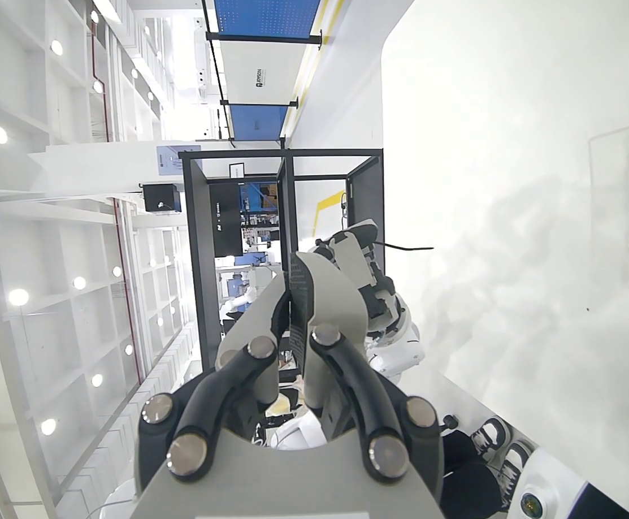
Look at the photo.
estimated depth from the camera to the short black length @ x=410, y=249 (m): 0.51
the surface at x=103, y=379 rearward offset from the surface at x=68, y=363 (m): 0.59
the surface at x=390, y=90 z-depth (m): 0.53
